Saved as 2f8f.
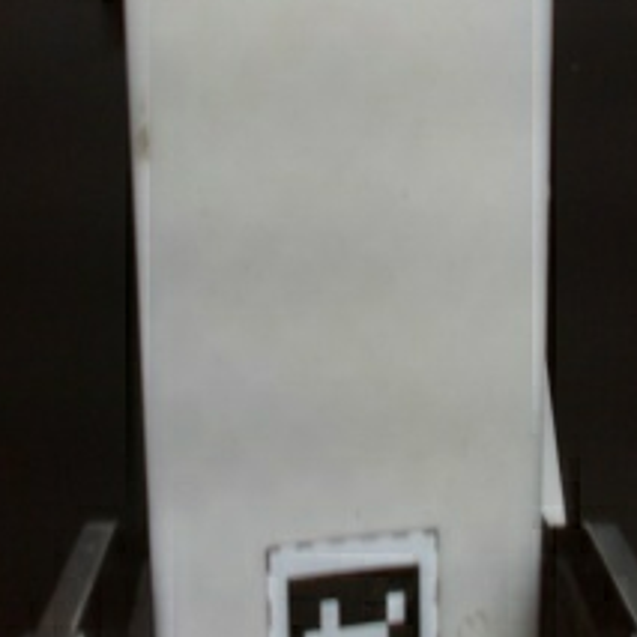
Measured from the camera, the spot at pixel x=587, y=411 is two hundred forty-five millimetres away.
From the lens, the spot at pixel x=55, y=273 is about two hundred thirty millimetres away.
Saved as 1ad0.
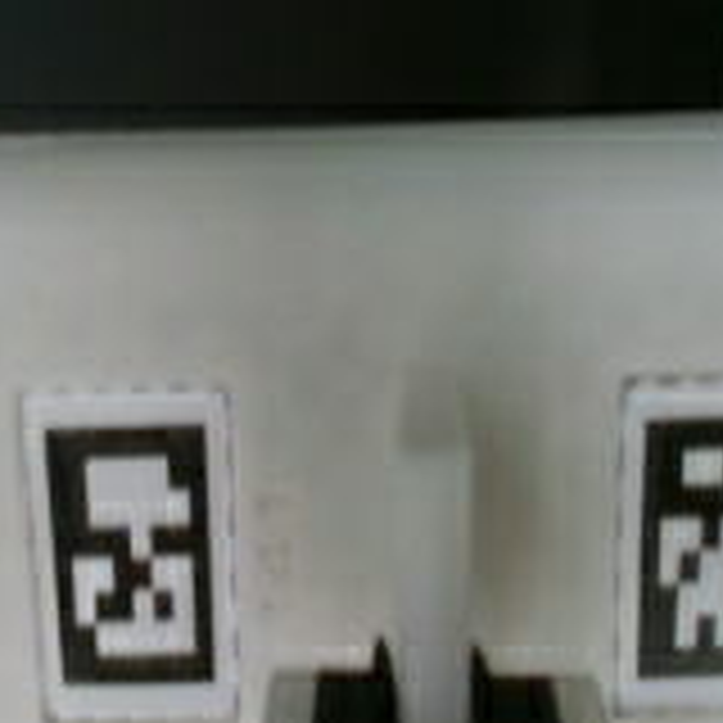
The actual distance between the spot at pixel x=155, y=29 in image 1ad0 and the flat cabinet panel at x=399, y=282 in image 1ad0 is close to one hundred millimetres.
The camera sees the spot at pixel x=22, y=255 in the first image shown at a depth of two hundred twenty-eight millimetres.
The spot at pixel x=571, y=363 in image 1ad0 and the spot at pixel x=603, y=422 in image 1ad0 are eight millimetres apart.
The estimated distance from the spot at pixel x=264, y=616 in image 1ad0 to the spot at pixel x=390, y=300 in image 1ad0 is thirty-nine millimetres.
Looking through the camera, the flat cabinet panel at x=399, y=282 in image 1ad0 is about one hundred fifteen millimetres away.
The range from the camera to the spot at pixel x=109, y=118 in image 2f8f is two hundred twenty-six millimetres.
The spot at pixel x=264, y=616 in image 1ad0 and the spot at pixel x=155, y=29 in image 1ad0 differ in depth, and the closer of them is the spot at pixel x=264, y=616 in image 1ad0.
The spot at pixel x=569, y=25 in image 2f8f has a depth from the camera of two hundred thirty-four millimetres.
